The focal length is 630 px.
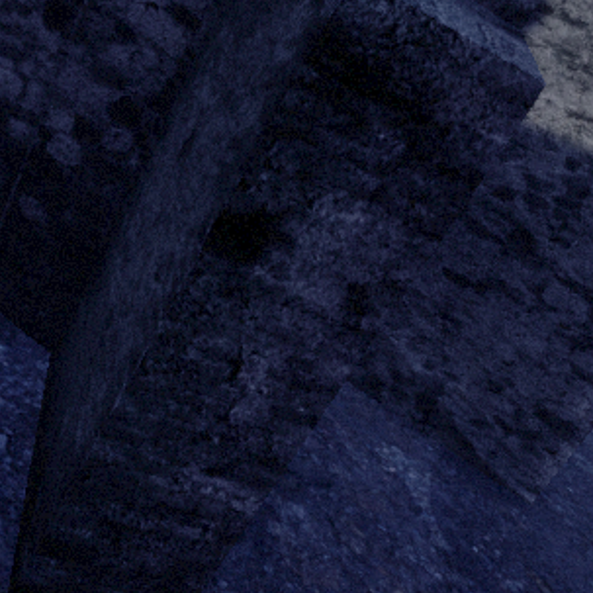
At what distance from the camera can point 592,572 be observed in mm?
5117

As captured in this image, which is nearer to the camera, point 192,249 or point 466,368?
point 192,249

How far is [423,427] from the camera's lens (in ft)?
18.5

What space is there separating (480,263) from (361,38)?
3948 mm

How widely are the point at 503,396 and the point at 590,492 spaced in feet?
5.99

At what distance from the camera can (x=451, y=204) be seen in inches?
72.0

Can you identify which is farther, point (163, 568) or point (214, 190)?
point (163, 568)

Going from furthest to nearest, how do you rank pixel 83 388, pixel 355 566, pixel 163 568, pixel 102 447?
1. pixel 355 566
2. pixel 83 388
3. pixel 163 568
4. pixel 102 447

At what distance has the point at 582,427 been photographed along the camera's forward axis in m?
5.36

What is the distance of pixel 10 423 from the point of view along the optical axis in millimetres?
2888

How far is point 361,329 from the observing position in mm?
1956

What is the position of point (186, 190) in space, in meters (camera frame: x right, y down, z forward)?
(-0.38, -0.37, 2.10)

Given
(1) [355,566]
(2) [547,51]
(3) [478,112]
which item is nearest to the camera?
(3) [478,112]

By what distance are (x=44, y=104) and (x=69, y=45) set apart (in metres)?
0.36

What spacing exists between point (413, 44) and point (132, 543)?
1770 mm

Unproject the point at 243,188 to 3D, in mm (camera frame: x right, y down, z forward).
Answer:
(-147, -291, 1649)

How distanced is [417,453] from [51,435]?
3.32 m

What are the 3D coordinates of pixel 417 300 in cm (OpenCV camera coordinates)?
(93, -1, 545)

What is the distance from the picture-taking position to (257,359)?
6.29 feet

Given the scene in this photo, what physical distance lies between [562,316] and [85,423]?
4.08 meters

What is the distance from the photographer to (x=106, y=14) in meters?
3.08

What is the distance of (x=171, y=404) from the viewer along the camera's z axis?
1.92 meters

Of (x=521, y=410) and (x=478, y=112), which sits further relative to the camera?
(x=521, y=410)
